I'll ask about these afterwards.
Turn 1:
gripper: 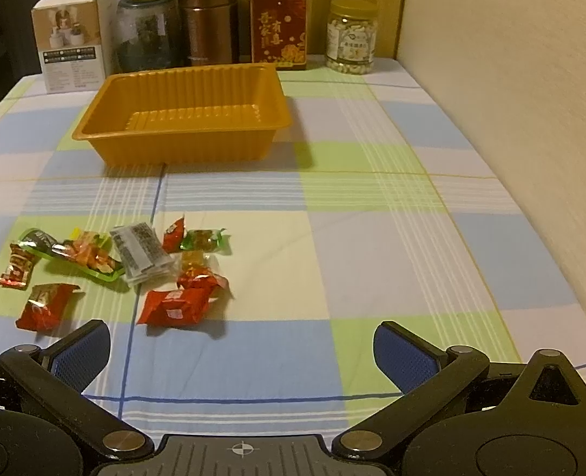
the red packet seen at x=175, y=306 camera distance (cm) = 32
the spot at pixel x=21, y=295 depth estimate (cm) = 33
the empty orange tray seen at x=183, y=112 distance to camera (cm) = 61
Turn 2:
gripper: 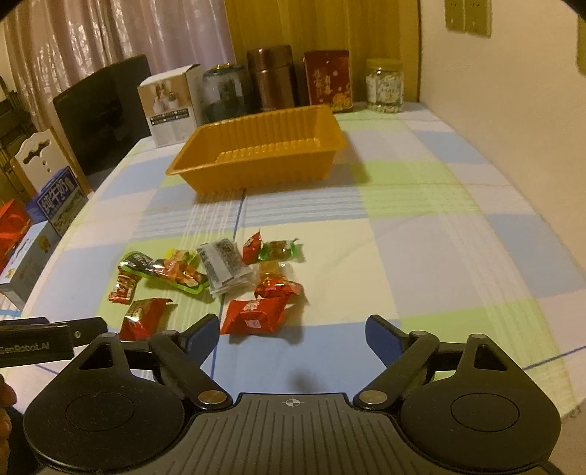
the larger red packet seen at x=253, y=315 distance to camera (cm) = 23
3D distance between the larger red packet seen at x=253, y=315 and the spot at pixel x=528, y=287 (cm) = 30
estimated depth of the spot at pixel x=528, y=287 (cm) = 23
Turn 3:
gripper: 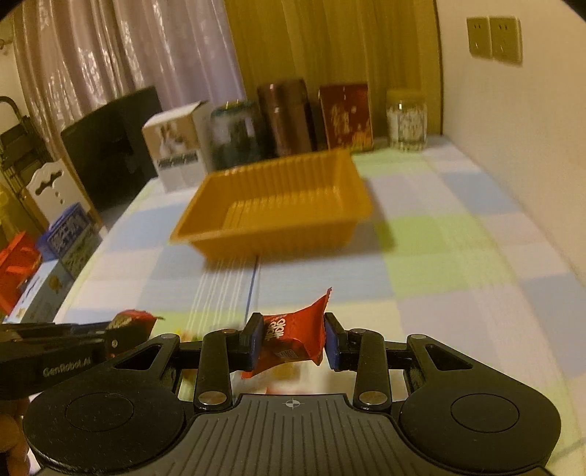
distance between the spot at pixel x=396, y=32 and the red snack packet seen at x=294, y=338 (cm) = 70
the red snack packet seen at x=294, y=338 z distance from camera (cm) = 13
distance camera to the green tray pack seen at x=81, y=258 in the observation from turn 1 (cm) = 34
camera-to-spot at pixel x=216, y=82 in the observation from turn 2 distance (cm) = 53
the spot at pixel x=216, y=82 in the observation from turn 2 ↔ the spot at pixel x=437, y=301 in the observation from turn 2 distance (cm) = 62
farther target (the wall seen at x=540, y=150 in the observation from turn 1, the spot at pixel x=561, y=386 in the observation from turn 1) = wall seen at x=540, y=150 in the observation from turn 1
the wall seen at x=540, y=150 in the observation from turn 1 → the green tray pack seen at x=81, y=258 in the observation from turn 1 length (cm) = 54
